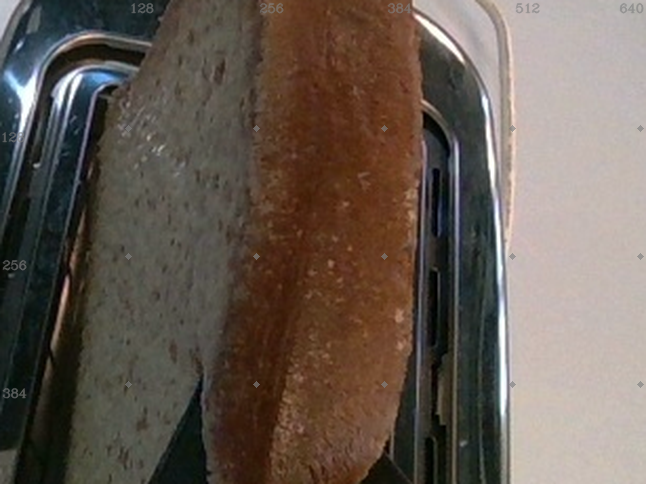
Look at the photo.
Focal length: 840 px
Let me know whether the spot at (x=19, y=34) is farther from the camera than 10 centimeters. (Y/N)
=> Y
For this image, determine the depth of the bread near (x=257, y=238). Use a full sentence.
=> In camera coordinates, the bread near (x=257, y=238) has a depth of 7.6 centimeters.
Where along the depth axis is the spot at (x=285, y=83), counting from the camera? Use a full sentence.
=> From the look of it, the spot at (x=285, y=83) is 8.1 centimeters from the camera.
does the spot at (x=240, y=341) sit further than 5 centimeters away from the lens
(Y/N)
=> Y
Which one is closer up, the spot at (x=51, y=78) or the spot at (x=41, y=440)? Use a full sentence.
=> In the comparison between the spot at (x=51, y=78) and the spot at (x=41, y=440), the closer to the camera is the spot at (x=41, y=440).
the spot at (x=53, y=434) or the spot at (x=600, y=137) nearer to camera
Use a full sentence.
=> From the camera's viewpoint, the closer of the spot at (x=53, y=434) and the spot at (x=600, y=137) is the spot at (x=53, y=434).
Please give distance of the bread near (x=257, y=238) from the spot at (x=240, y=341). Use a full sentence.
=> The actual distance between the bread near (x=257, y=238) and the spot at (x=240, y=341) is close to 0.9 centimeters.
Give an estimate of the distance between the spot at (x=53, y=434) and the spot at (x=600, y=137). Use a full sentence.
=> As the crow flies, the spot at (x=53, y=434) to the spot at (x=600, y=137) is 40.9 centimeters.
